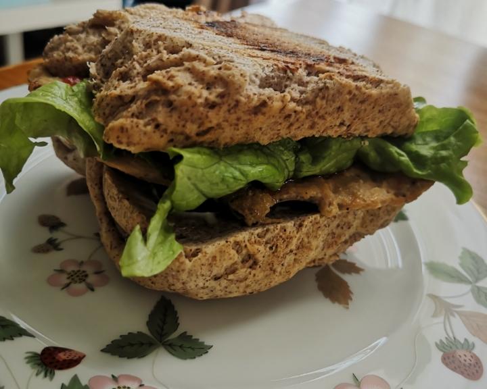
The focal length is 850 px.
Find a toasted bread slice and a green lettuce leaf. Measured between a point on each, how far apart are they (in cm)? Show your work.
Toasted bread slice: at (243, 246), depth ~ 25.1 cm
Green lettuce leaf: at (296, 163), depth ~ 26.5 cm
Difference in the image plane ~ 3.0 cm
Depth difference = 26.5 - 25.1 = 1.4 cm
Total distance = sqrt(difference in the image plane**2 + depth difference**2) = sqrt(3.0**2 + 1.4**2) = 3.3 cm
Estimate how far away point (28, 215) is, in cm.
28.8
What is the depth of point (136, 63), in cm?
24.2
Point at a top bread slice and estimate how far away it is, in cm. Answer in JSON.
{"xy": [222, 80], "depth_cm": 23.5}
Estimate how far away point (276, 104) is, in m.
0.242
